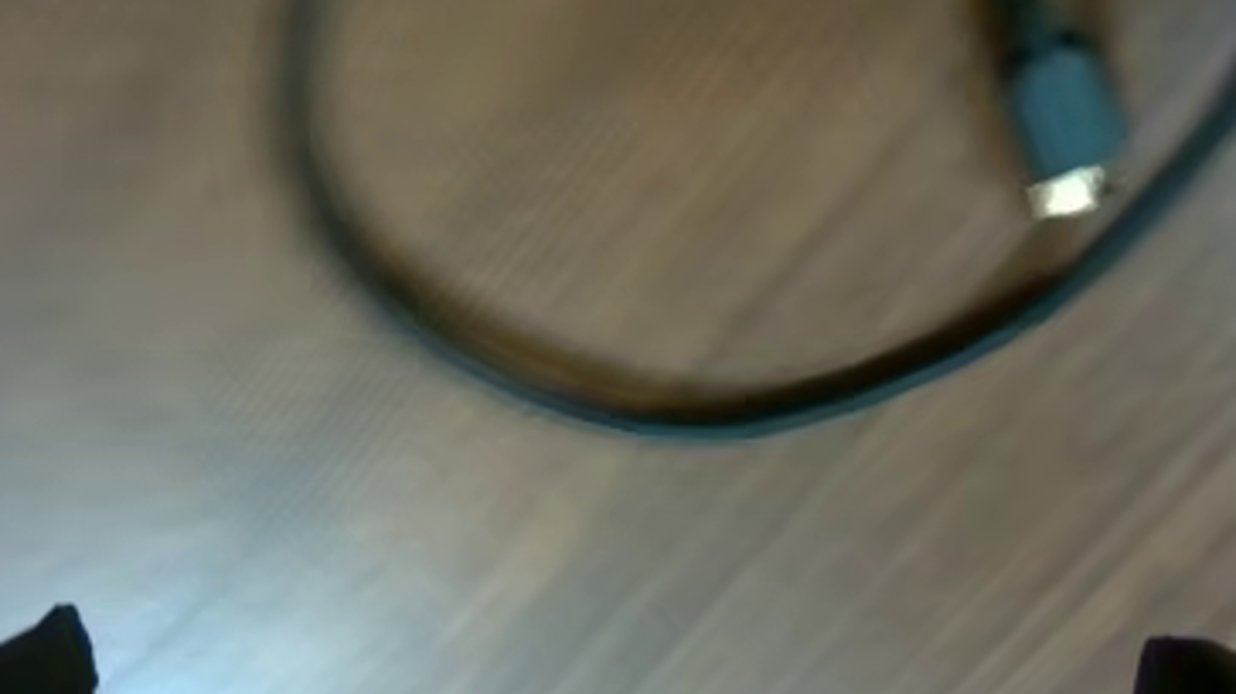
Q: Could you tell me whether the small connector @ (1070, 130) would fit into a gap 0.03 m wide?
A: Yes
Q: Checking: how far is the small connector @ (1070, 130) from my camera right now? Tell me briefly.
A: The depth of the small connector @ (1070, 130) is 0.177 m.
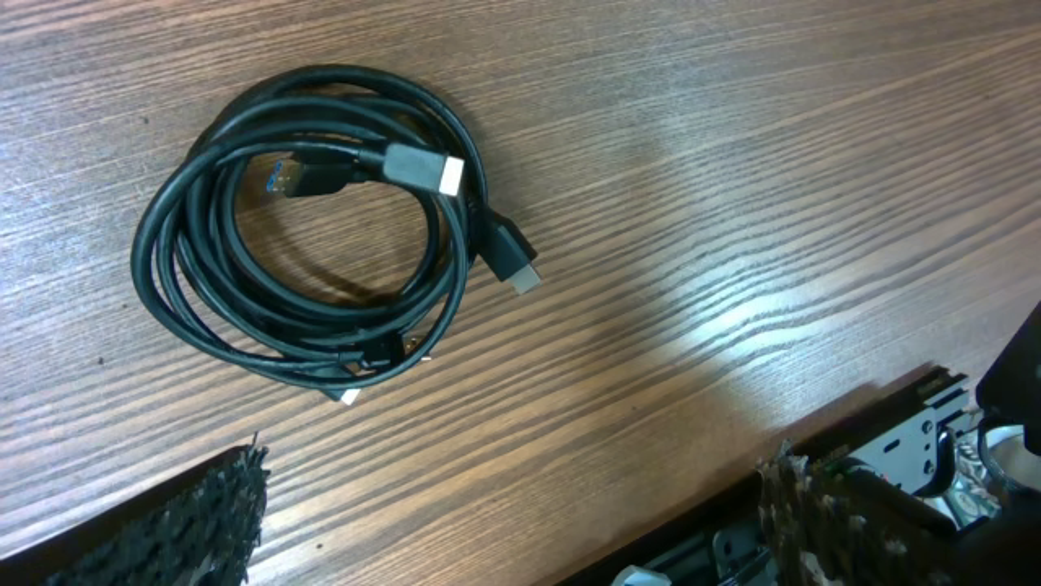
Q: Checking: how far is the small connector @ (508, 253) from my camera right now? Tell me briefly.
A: The depth of the small connector @ (508, 253) is 0.229 m.
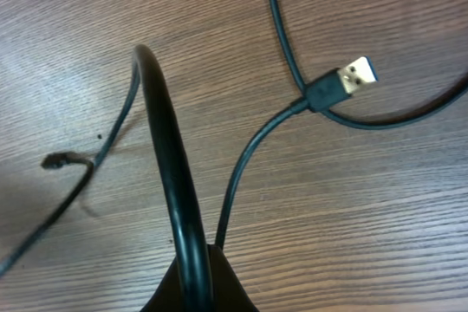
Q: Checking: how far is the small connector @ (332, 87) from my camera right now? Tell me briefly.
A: The depth of the small connector @ (332, 87) is 0.212 m.
